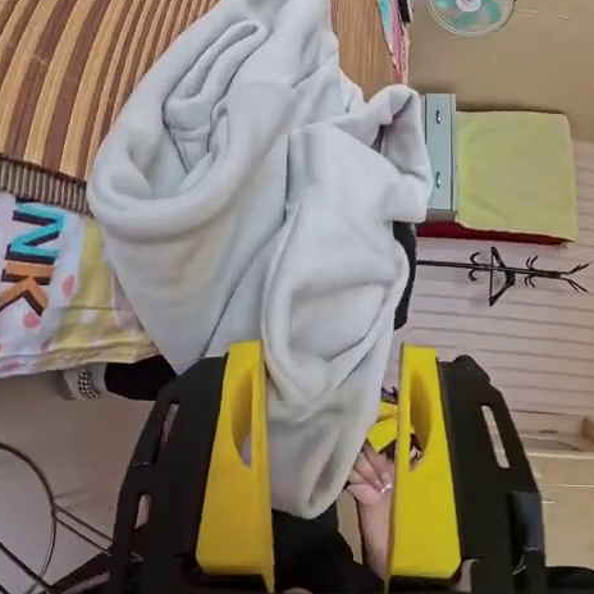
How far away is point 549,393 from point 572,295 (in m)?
0.85

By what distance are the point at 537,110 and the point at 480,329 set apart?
1.83 m

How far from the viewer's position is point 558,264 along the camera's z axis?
241.4 cm

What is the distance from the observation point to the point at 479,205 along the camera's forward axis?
7.732 ft

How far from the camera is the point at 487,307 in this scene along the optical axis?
2.64m

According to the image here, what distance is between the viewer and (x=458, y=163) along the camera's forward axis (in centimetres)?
239.7

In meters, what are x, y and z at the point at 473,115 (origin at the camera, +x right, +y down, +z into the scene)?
(1.268, -1.409, 2.355)

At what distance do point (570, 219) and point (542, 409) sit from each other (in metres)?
1.57

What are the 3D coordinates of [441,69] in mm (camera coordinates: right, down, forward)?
(911, -1570, 2077)

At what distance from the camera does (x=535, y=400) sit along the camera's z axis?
2.50 meters

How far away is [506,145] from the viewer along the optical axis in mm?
2278

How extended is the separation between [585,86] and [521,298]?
67.46 inches

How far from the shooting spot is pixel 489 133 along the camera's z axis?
91.22 inches

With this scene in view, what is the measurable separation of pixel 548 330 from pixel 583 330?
0.32 metres

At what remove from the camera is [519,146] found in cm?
224.5

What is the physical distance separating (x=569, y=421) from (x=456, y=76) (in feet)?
9.37

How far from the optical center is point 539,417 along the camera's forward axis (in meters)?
2.46

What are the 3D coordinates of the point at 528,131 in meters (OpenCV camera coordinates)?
(1.663, -1.305, 2.216)
